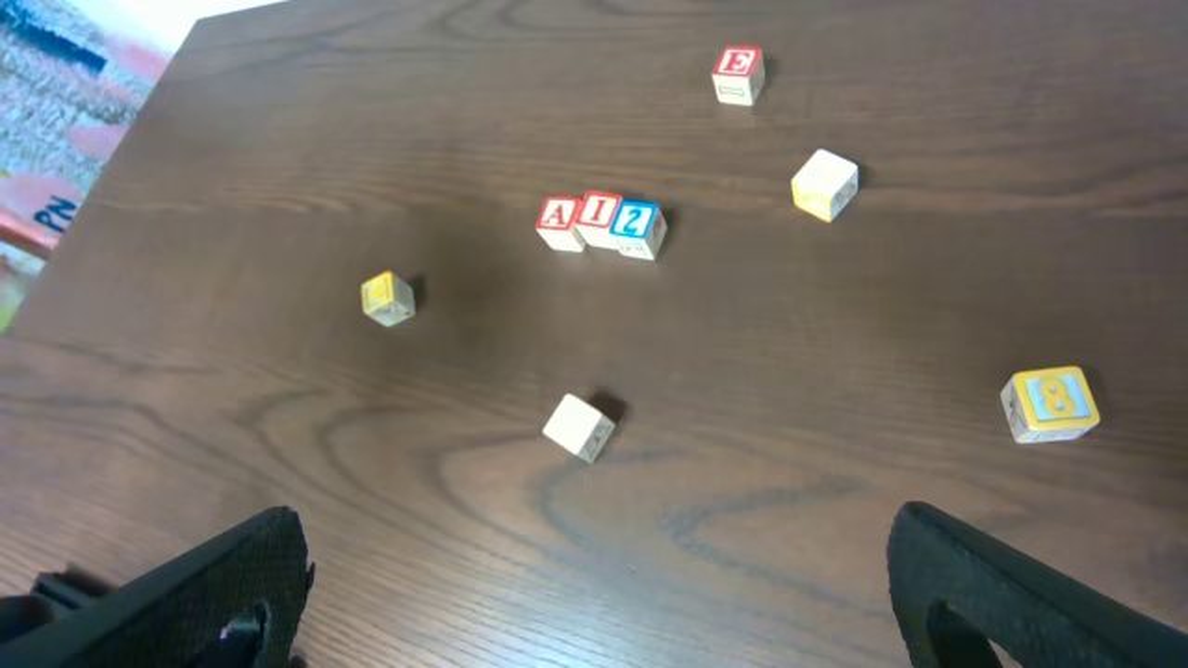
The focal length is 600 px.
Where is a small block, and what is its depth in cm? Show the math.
Position in the image: (390, 303)
Edge pixels: (364, 311), (410, 288)
Size in the image = sqrt((410 - 364)^2 + (311 - 288)^2) = 51 px
True size ≈ 4.2 cm
Distance from the camera = focal length * true size / size in the image = 600 * 4.2 / 51 = 49.4 cm
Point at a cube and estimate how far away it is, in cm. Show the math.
Position in the image: (826, 177)
Edge pixels: (811, 212), (839, 157)
Size in the image = sqrt((839 - 811)^2 + (212 - 157)^2) = 62 px
True size ≈ 3.8 cm
Distance from the camera = focal length * true size / size in the image = 600 * 3.8 / 62 = 36.8 cm
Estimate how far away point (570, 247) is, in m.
0.473
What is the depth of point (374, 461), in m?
0.467
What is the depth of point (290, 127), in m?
0.699
